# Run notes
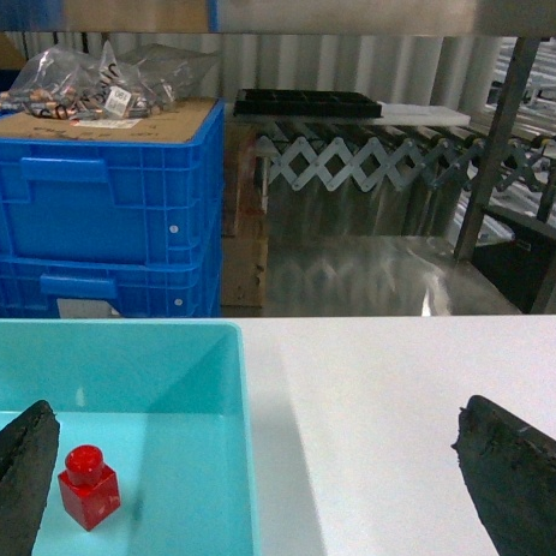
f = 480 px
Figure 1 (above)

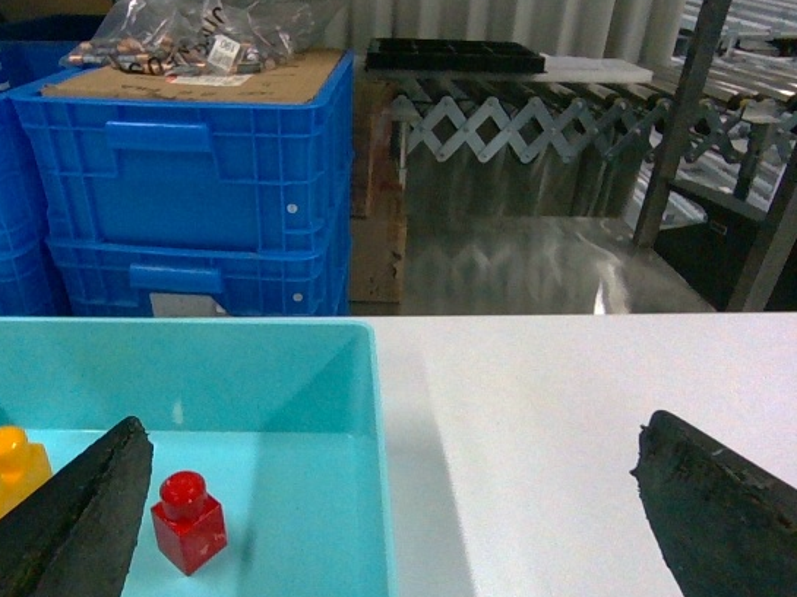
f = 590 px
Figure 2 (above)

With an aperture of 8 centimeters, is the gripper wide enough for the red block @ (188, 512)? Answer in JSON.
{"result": true}
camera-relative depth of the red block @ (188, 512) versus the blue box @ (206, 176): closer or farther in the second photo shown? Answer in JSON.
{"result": "closer"}
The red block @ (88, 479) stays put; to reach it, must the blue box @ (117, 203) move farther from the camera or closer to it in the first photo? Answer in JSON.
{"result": "closer"}
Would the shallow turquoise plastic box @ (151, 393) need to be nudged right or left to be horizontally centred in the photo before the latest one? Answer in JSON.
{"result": "right"}
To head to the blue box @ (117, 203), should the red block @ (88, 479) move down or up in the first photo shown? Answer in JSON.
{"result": "up"}
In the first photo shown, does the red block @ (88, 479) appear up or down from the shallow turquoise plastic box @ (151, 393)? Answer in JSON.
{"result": "down"}
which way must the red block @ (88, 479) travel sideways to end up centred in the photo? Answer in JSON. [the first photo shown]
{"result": "right"}
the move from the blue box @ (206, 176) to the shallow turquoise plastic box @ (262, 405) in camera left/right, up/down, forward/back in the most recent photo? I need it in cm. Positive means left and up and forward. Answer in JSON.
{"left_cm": -7.8, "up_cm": -20.4, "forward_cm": -16.2}
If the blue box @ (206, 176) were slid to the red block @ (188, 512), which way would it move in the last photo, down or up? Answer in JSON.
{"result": "down"}
